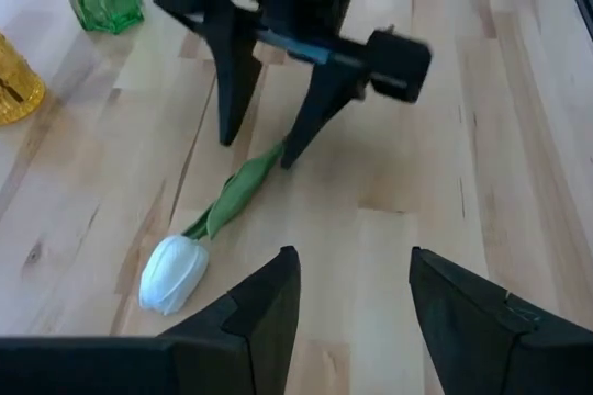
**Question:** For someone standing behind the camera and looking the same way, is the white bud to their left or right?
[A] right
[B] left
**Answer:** [B] left

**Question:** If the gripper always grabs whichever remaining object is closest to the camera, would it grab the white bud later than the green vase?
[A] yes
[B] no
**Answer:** [B] no

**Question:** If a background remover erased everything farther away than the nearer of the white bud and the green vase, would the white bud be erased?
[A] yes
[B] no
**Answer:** [B] no

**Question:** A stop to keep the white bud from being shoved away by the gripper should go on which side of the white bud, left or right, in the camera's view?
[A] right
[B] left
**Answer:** [B] left

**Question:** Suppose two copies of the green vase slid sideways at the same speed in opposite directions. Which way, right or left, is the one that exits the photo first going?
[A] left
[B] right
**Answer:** [A] left

